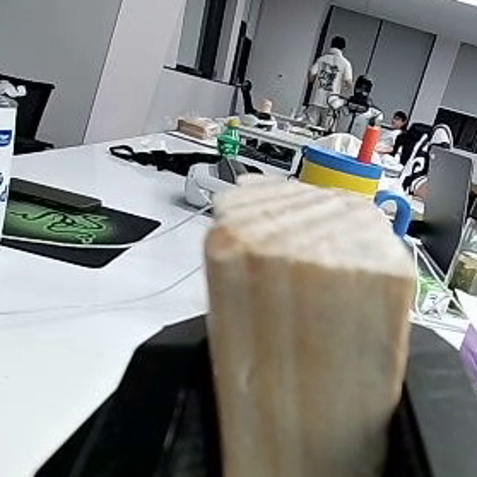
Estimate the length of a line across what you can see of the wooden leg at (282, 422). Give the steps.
Physical size ~ 2.2 cm
Endpoints: (219, 422), (388, 422)
Size in the image = 388 - 219 = 169 px
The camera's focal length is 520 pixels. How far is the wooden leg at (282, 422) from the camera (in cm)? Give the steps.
Depth = focal length * physical size / size in the image = 520 * 2.2 / 169 = 6.8 cm
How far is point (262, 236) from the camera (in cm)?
6.3
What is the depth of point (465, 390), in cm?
6.5
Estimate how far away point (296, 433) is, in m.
0.068
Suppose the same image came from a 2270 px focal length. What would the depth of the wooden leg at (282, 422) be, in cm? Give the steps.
Depth = focal length * physical size / size in the image = 2270 * 2.2 / 169 = 29.6 cm
